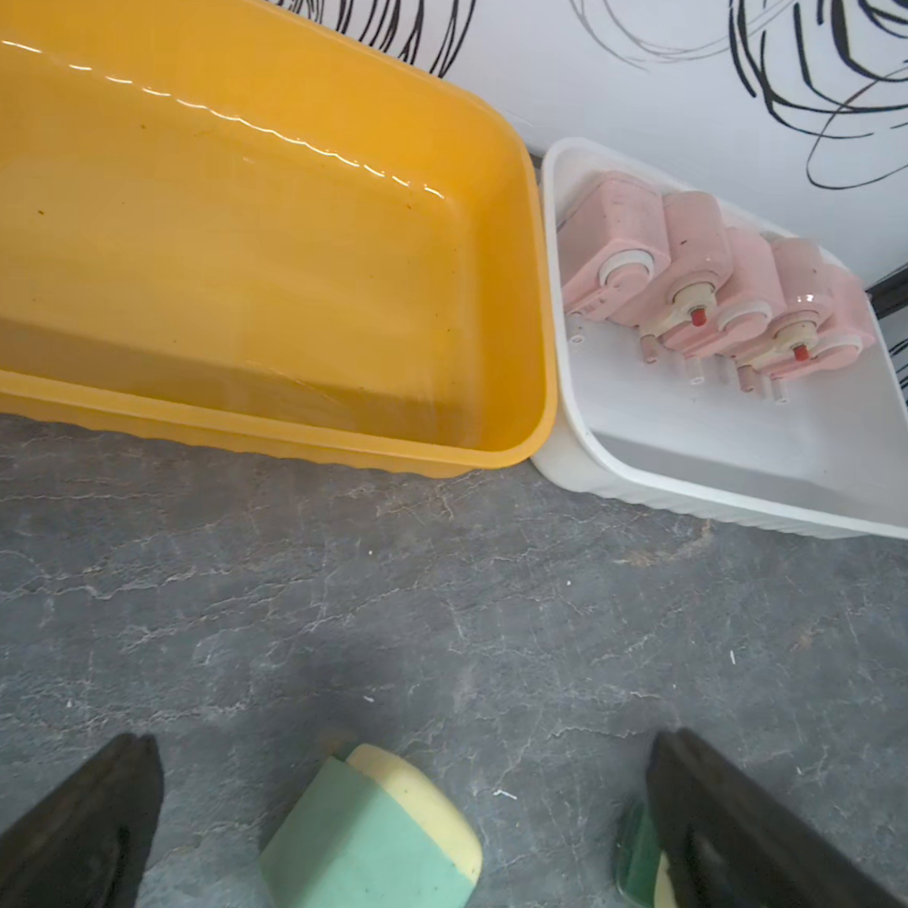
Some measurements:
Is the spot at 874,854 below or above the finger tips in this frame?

The spot at 874,854 appears below the finger tips in the frame.

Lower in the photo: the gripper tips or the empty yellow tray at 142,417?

The gripper tips are lower in the photo.

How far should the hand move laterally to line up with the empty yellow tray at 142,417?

It's 10.2cm to the left.

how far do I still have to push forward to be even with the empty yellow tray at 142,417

It's 13.1cm.

